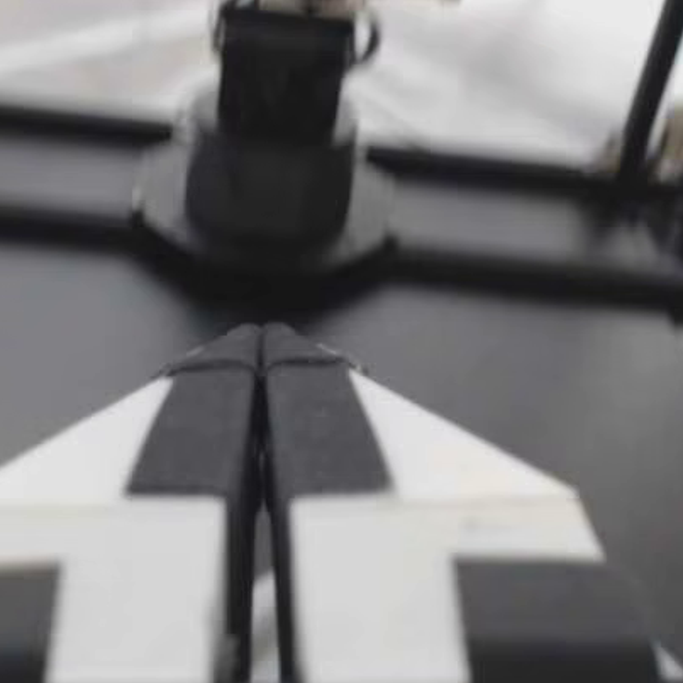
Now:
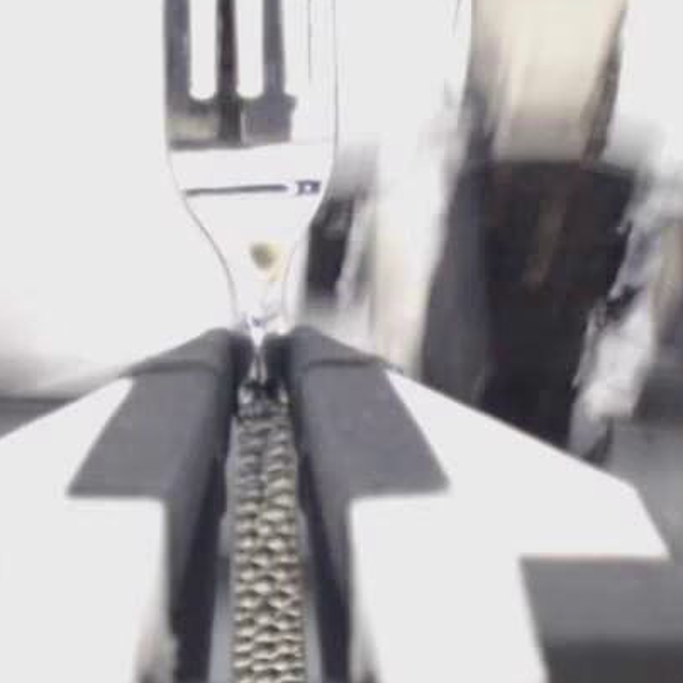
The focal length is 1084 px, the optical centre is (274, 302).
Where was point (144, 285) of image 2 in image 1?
out of view
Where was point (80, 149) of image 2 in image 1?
out of view
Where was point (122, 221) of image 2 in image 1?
out of view
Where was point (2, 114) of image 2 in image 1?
out of view
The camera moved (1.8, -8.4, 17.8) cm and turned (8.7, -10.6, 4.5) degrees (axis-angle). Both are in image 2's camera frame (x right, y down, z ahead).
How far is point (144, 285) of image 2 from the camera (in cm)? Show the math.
Same point in image 1: out of view, so can't triangulate
Depth ≈ 87.5 cm
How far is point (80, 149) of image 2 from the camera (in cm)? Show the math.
Same point in image 1: out of view, so can't triangulate
Depth ≈ 81.1 cm
